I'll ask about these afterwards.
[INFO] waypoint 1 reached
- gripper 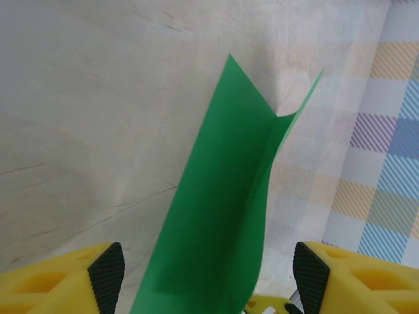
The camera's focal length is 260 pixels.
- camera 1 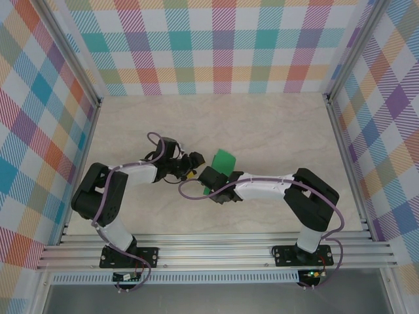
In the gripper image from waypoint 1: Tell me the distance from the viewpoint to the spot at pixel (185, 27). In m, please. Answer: Around 0.121 metres
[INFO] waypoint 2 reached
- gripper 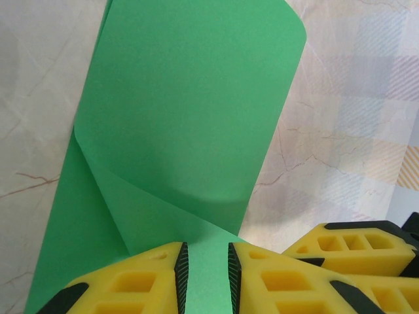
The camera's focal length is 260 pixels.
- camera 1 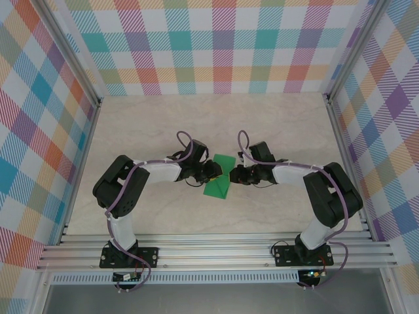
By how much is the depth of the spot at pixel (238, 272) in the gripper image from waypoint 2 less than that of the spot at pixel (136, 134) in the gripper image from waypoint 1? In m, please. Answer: 0.038 metres
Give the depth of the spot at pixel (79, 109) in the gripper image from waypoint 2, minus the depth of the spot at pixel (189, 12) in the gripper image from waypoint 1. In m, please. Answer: -0.049 metres
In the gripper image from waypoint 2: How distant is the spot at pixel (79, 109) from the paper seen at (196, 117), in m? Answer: Around 0.044 metres
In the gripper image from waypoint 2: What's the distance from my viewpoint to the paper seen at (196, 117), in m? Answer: Around 0.102 metres
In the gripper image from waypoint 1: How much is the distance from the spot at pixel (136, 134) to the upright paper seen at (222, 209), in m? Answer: Around 0.101 metres
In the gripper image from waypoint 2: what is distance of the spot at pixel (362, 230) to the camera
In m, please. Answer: Around 0.133 metres
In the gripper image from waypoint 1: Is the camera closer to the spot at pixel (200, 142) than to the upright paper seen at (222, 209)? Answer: Yes
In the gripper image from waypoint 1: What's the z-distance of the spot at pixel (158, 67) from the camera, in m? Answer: Around 0.114 metres
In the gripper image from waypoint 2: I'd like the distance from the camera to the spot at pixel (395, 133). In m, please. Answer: Around 0.373 metres
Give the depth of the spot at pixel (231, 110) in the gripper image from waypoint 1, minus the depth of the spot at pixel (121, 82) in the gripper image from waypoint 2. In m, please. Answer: 0.092 metres
